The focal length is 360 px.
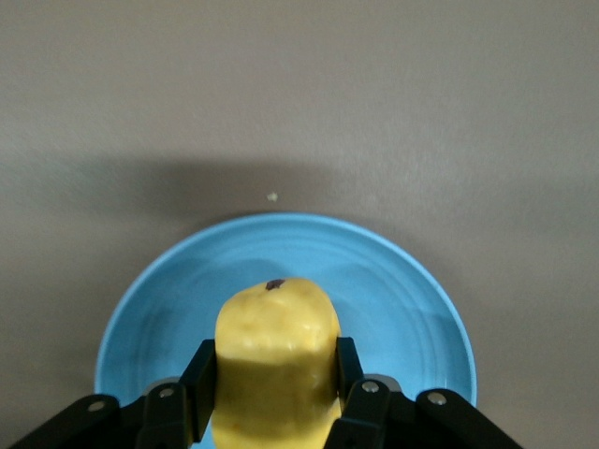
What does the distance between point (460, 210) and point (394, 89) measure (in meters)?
0.07

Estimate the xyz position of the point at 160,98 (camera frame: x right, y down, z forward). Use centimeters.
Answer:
(-7.4, -6.7, 18.9)

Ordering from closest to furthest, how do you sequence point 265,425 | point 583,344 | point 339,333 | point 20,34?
1. point 265,425
2. point 339,333
3. point 20,34
4. point 583,344

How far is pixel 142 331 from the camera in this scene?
190 millimetres

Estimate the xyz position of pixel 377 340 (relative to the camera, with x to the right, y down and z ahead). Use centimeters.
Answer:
(4.2, 6.3, 20.1)

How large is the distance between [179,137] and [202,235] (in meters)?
0.06

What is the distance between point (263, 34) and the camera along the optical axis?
185mm

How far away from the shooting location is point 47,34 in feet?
0.61

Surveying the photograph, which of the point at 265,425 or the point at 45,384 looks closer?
the point at 265,425

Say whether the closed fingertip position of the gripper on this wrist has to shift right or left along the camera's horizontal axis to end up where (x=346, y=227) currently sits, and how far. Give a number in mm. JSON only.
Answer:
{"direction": "right", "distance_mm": 33}

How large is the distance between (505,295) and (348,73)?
0.494 feet

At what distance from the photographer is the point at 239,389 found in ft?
0.47

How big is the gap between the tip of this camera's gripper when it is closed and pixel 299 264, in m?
0.05

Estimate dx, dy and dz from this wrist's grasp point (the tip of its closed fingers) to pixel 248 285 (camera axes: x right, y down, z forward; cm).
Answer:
(-1.8, -2.8, 3.1)

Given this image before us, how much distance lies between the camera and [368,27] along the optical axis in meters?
0.18

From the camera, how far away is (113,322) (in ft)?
0.58

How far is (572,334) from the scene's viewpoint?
0.21m

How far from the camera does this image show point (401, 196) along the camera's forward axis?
0.20 m

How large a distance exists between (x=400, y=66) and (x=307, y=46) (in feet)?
0.16

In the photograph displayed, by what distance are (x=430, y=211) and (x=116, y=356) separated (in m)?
0.18

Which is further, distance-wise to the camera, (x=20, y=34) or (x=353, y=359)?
(x=20, y=34)

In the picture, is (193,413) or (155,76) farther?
(155,76)

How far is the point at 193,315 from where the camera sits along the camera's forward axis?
197mm

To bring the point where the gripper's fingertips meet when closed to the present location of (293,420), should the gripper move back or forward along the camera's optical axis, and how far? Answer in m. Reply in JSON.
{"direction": "back", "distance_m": 0.024}

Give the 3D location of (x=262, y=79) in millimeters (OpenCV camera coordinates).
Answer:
(-21, -76, 188)

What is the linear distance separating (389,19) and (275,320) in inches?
6.27

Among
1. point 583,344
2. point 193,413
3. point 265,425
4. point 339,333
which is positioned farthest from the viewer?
point 583,344
